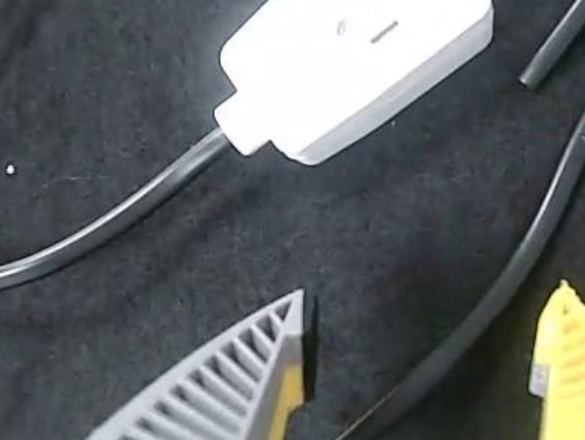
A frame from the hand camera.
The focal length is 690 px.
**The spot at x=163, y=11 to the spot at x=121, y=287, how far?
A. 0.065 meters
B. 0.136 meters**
A

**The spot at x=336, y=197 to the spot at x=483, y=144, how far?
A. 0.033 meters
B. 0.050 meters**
A

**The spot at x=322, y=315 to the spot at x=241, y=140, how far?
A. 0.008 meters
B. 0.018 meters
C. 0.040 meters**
C

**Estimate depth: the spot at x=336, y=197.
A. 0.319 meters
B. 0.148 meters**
B

